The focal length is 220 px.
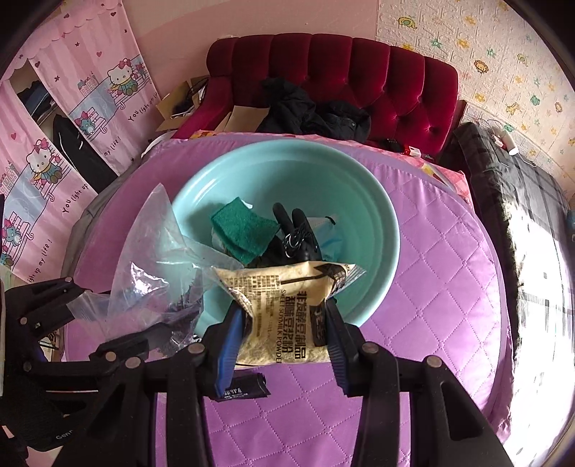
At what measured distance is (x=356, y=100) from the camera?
79.8 centimetres

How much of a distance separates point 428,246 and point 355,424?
272mm

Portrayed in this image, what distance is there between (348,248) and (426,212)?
16.8 cm

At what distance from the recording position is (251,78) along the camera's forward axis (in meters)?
0.824

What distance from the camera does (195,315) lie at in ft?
0.431

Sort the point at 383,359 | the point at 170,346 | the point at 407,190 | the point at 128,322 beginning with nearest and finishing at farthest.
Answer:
the point at 383,359 < the point at 128,322 < the point at 170,346 < the point at 407,190

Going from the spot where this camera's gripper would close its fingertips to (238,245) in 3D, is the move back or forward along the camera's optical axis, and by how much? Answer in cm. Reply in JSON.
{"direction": "forward", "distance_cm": 10.9}

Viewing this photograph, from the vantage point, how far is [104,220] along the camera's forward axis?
372mm

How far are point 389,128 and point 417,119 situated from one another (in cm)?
15.5

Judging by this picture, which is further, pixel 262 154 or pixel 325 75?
pixel 325 75

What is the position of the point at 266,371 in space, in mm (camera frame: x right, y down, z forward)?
(-22, 154, 248)

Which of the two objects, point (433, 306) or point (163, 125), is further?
point (163, 125)

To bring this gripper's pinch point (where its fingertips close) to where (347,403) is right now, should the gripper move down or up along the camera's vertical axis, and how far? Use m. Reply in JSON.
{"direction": "down", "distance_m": 0.154}

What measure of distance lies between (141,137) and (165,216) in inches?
59.61

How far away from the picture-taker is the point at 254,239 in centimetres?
24.8

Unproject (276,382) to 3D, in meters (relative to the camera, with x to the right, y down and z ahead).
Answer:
(-0.009, 0.167, 0.241)

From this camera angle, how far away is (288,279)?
12.1cm

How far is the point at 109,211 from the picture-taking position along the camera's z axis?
1.247ft

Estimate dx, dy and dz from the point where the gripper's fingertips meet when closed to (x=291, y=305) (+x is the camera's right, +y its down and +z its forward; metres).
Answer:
(0.003, -0.006, -0.012)

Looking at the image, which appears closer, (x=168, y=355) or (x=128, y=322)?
(x=128, y=322)

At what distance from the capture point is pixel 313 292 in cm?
12.0

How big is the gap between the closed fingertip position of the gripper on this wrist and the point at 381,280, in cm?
10.9

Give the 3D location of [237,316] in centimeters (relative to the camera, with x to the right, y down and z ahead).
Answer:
(-2.3, 3.3, 10.3)

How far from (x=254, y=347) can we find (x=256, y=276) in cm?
3.9

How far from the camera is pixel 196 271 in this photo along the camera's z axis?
12.8cm

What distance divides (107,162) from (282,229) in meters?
1.310

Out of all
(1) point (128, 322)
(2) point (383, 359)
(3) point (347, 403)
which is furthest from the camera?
(3) point (347, 403)
